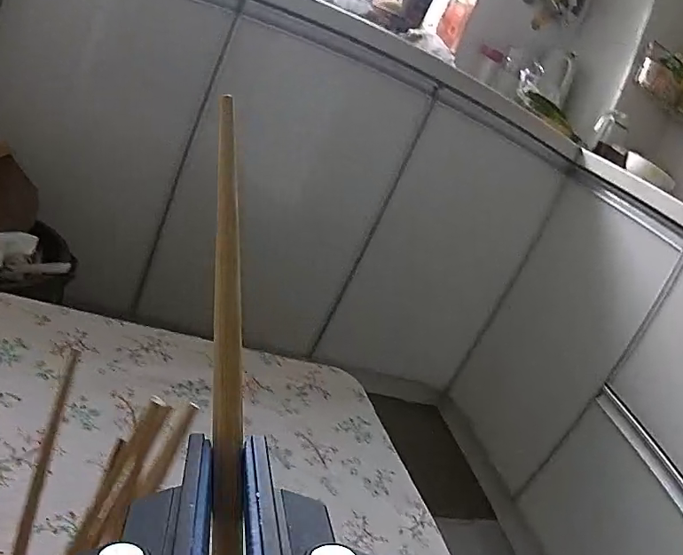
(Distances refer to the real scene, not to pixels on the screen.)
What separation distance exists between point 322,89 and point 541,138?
498 mm

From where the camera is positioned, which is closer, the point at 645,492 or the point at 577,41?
the point at 645,492

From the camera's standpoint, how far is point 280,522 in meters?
0.09

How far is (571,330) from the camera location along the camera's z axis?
108.4 cm

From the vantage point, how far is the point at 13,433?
388 mm

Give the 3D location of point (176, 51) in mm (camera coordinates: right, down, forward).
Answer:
(-262, -387, 841)

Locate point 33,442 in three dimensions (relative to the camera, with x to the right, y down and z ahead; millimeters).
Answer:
(-254, 138, 391)

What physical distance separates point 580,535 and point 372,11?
126.4 centimetres

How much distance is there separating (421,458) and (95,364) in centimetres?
89.1

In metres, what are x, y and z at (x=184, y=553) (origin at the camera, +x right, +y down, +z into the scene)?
(-0.024, 0.044, 0.076)

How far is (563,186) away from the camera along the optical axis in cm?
120.1

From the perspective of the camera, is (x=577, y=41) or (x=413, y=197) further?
(x=577, y=41)

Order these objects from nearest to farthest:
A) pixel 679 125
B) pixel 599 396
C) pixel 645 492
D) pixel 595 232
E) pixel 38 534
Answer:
1. pixel 38 534
2. pixel 645 492
3. pixel 599 396
4. pixel 595 232
5. pixel 679 125

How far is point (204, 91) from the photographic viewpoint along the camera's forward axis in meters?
0.89

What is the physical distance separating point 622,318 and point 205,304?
2.728ft

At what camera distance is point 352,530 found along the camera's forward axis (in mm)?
492

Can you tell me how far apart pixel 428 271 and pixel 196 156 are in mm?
553

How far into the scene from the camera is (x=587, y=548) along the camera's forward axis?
2.851 ft

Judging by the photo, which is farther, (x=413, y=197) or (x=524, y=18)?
(x=524, y=18)

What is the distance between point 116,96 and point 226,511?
0.89 m

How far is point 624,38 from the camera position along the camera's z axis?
1397 mm

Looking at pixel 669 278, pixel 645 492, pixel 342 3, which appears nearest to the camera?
pixel 645 492

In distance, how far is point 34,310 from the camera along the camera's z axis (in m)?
0.54
